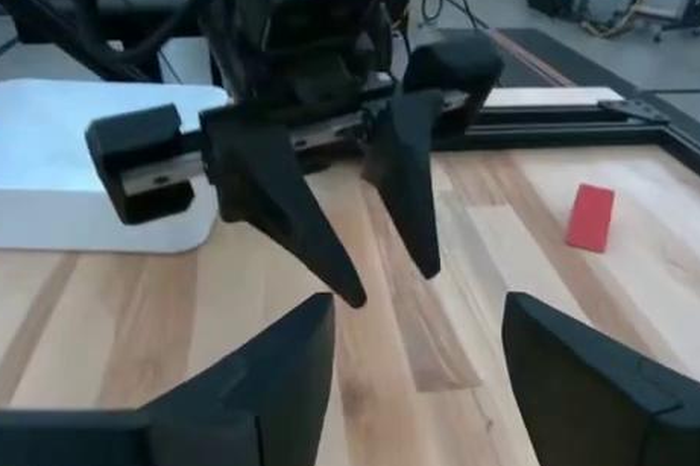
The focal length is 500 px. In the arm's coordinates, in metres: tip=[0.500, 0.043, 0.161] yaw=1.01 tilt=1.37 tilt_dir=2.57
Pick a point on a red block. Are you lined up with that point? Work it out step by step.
Red block: at (588, 226)
Where the gripper would land, going straight down: below the image
Gap right in the image ≈ 0.171 m
Gap up in the image ≈ 0.266 m
Image right, in the arm's axes = (cos(yaw), sin(yaw)) = (cos(1.01), sin(1.01)) = (0.532, 0.847)
Image up, in the arm's axes = (-sin(yaw), cos(yaw)) = (-0.847, 0.532)
Move = gap right · image right + gap up · image up = 0.171 · (0.532, 0.847) + 0.266 · (-0.847, 0.532) = (-0.134, 0.286) m
Goal = tip + move = (0.500, 0.043) + (-0.134, 0.286) = (0.366, 0.329) m
Distance to move = √((-0.134)² + 0.286²) = 0.316 m
Lined up (within 0.02 m)? 0.316 ≥ 0.02, so no
